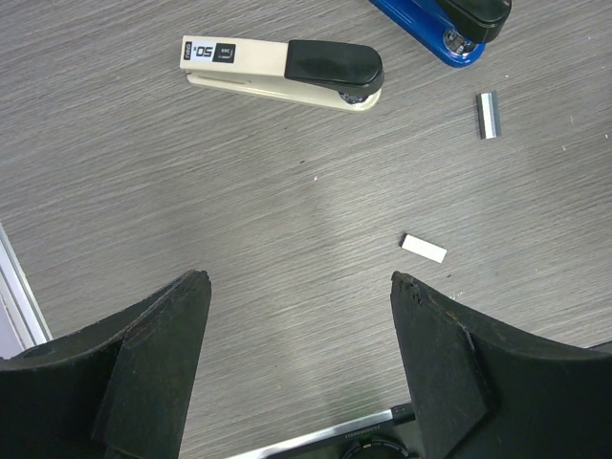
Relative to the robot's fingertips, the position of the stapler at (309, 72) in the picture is higher.
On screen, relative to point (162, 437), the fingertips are higher.
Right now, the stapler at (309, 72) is 0.16 m from the gripper tips.
